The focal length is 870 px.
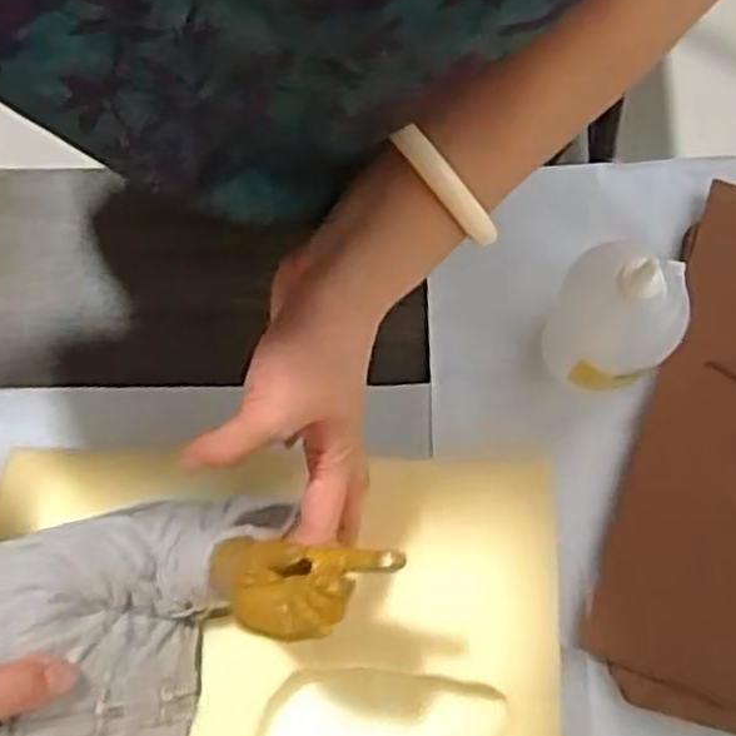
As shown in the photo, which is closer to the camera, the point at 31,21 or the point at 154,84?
the point at 31,21

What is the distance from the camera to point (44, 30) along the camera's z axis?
25.1cm

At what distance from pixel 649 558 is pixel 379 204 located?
334mm

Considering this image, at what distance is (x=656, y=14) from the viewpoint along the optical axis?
1.096 ft

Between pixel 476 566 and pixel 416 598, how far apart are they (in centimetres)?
3.8

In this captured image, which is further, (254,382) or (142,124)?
(254,382)

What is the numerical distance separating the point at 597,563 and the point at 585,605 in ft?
0.089

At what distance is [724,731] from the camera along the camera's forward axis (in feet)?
1.838

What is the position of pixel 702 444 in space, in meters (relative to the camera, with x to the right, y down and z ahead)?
(0.229, 0.051, 0.587)

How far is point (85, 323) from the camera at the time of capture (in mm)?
649

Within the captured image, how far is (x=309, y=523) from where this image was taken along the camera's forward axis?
0.427 metres

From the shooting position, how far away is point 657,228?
0.632 meters

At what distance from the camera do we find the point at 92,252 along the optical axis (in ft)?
2.156

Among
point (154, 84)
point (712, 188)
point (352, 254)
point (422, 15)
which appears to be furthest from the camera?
point (712, 188)

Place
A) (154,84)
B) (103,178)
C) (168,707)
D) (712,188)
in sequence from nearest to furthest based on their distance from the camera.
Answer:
(154,84)
(168,707)
(712,188)
(103,178)

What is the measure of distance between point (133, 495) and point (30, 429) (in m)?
0.121

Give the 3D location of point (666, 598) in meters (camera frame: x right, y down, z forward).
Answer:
(0.196, 0.147, 0.578)

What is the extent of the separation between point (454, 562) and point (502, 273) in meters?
0.213

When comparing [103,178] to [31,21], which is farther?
[103,178]

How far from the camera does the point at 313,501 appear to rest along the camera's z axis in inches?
16.83

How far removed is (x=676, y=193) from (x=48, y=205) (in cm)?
47.8

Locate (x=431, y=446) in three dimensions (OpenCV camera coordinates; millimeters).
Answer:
(45, 50, 603)

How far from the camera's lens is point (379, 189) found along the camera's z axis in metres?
0.389
